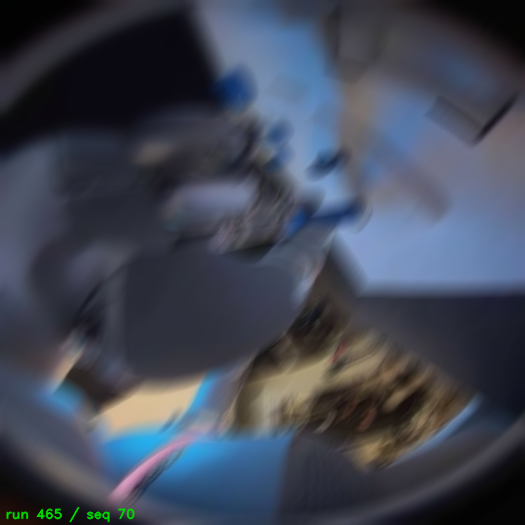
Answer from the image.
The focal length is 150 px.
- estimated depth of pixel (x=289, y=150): 15.3 cm
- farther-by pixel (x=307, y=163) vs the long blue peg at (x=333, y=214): 2.1 cm
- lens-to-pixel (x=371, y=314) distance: 23.4 cm
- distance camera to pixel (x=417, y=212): 7.1 cm
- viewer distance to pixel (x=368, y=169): 8.1 cm
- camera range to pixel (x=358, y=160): 8.3 cm
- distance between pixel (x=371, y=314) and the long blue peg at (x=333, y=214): 20.6 cm
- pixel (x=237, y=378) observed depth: 41.1 cm
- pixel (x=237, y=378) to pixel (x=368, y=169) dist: 57.7 cm
